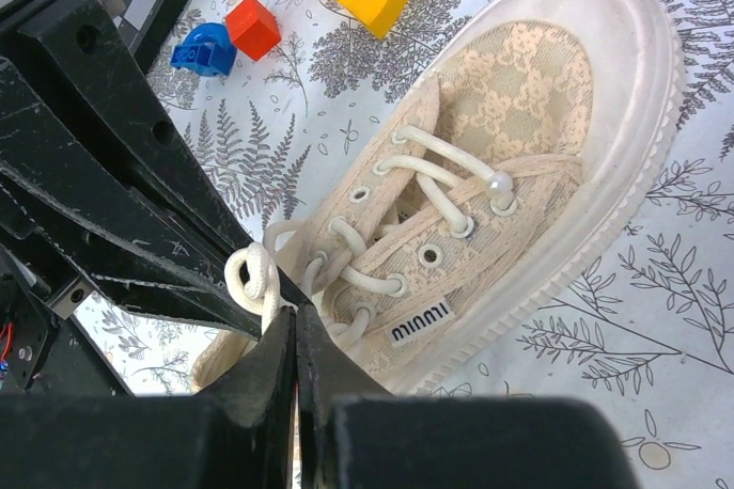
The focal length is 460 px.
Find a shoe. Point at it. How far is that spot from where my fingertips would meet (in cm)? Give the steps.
Where the fingertips would meet: pixel (296, 315), depth ~ 14.9 cm
Shoe: pixel (488, 194), depth ~ 16.0 cm
Forward = object depth - fingertip depth = 16.0 - 14.9 = 1.1 cm
Right of the fingertips ~ 6.7 cm
Down from the fingertips ~ -4.0 cm
Straight-line distance = sqrt(forward**2 + right**2 + down**2) = sqrt(1.1**2 + 6.7**2 + (-4.0)**2) = 7.9 cm
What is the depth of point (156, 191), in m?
0.146
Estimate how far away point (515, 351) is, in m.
0.200
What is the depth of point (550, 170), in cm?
15.8
